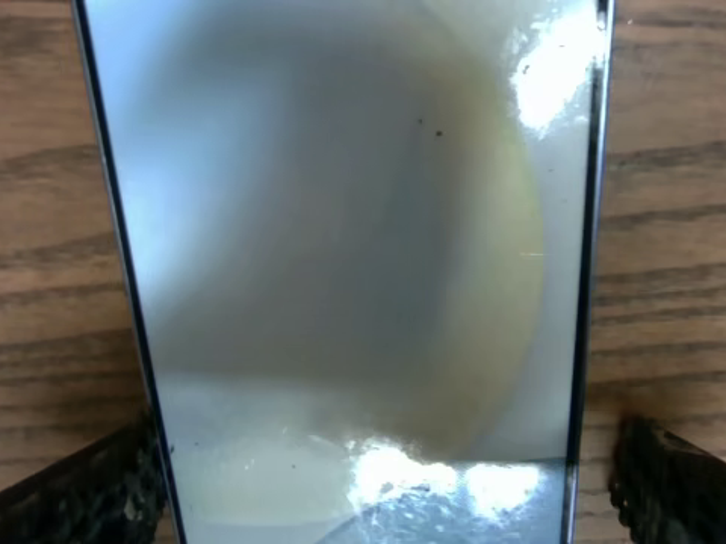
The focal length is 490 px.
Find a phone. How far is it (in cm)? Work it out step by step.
Location: (353, 141)
Endpoints: (126, 272), (590, 272)
Size in pixels = 590 - 126 = 464 px
Actual size: about 8.1 cm
Distance = focal length * actual size / size in pixels = 490 * 8.1 / 464 = 8.6 cm
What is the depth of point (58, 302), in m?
0.09
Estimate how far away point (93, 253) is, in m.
0.09
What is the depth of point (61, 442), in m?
0.10
